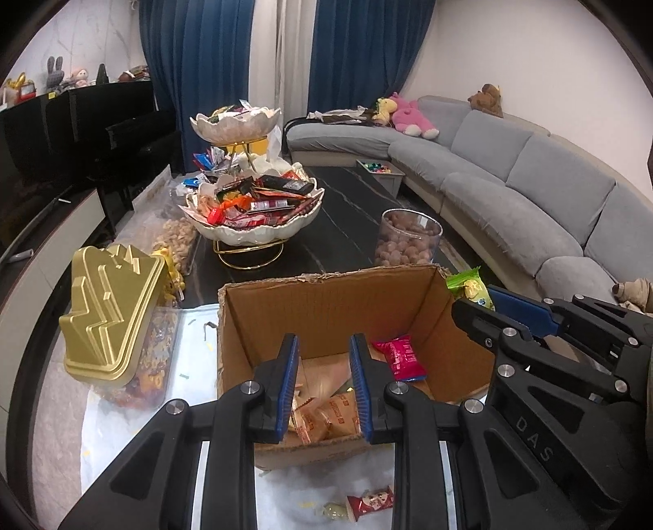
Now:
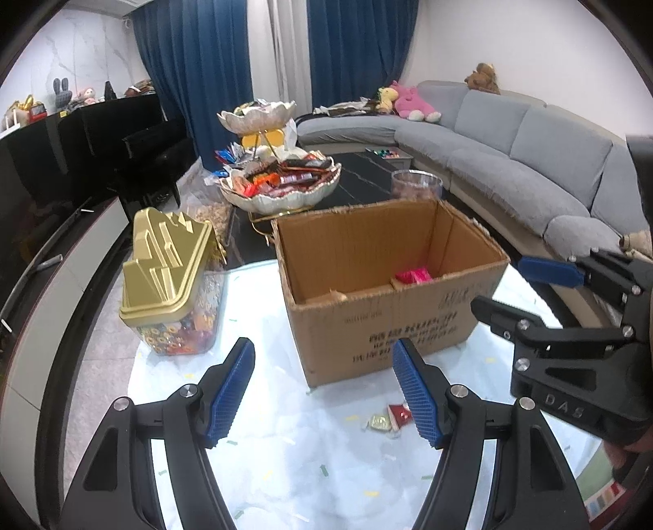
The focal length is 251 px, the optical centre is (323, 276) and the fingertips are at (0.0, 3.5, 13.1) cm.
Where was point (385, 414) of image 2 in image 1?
[342, 505]
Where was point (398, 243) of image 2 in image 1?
[380, 312]
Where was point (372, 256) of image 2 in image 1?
[346, 326]
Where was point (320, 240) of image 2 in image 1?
[281, 310]
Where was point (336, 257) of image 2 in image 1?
[300, 326]
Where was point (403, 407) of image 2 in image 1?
[361, 500]
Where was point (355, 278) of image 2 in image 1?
[323, 346]
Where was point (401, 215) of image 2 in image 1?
[388, 283]
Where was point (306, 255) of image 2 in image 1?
[264, 324]
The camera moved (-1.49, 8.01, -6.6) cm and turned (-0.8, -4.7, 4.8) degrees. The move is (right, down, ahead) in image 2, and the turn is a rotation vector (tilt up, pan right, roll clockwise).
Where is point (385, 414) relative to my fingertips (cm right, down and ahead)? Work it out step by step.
Match in image 1: (342, 505)
Lens distortion: too large to triangulate
Depth ≈ 25.2 cm
Right of the camera ≈ 7.2 cm
Down from the camera ≈ 15.9 cm
From the fingertips = (right, down, depth) − fingertips = (7.2, 15.9, 25.2) − (0.0, 3.5, 13.1) = (7.2, 12.4, 12.1) cm
Would the fingertips close on that exact spot? no
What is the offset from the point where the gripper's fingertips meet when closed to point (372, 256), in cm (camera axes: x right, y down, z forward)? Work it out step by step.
Match in image 1: (346, 326)
Lens distortion: small
Without the rotation = (346, 326) rotated by (0.8, 4.7, -4.8) degrees = (371, 320)
Parallax in y = 320 − 256 = 64 px
Pixels from centre = 320 − 276 = 44 px
Depth = (focal length × move down − pixels from centre × move ahead) ÷ parallax = (251 × 8.01 − 44 × (-6.6)) ÷ 64 = (2010.51 − (-290.4)) ÷ 64 = 2300.91 ÷ 64 = 36.0 cm
Right of the camera = (x − centre x) × depth ÷ focal length = (372 − 323) × 36.0 ÷ 251 = 7.0 cm
Down from the camera = (y − centre y) × depth ÷ focal length = (256 − 276) × 36.0 ÷ 251 = -2.9 cm
From the fingertips = (right, down, depth) − fingertips = (7.0, -2.9, 36.0) − (0.0, 3.5, 13.1) = (7.0, -6.4, 22.9) cm
Would the fingertips close on that exact spot? no
